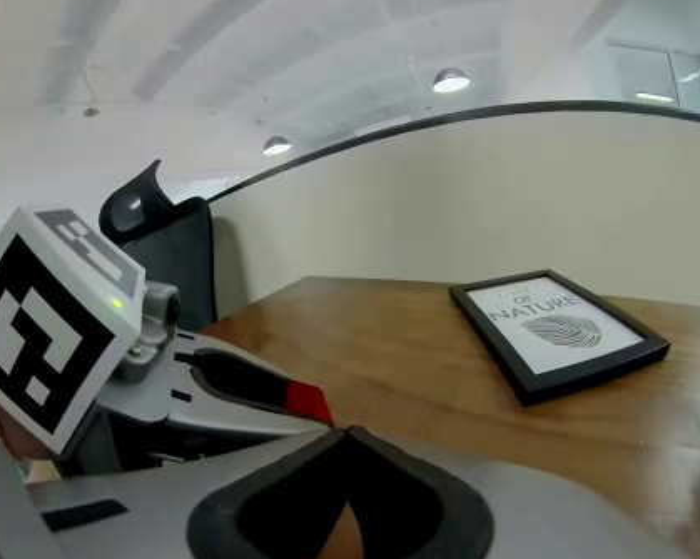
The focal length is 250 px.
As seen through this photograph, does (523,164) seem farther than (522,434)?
Yes

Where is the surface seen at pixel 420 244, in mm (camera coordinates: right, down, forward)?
(136, -69, 479)

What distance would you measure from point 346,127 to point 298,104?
1.43 metres

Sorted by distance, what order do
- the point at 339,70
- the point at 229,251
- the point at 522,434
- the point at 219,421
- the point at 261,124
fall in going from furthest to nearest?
the point at 261,124 > the point at 339,70 > the point at 229,251 > the point at 522,434 > the point at 219,421

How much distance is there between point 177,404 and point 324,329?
0.791ft

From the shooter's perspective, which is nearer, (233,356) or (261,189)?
(233,356)

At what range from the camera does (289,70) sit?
3.55 meters

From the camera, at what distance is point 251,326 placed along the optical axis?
1.300 feet

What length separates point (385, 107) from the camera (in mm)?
4921

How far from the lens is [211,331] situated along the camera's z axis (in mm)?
421

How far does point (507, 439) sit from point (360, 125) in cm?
656.3

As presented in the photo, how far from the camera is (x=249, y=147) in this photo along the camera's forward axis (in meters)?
4.95

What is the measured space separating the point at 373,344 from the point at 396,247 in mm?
278

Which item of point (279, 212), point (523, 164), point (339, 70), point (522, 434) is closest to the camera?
point (522, 434)

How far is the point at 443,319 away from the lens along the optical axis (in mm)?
280

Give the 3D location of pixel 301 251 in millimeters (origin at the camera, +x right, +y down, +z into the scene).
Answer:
(-115, -68, 595)

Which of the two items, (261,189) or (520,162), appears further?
(261,189)

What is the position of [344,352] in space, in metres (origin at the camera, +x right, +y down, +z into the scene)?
(-0.005, 0.079, 0.263)

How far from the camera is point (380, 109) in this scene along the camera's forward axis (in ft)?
16.34

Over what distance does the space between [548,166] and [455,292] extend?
302 mm

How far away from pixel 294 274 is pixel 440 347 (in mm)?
462

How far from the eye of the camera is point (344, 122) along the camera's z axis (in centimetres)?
536.9

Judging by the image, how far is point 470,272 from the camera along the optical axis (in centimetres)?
45.5
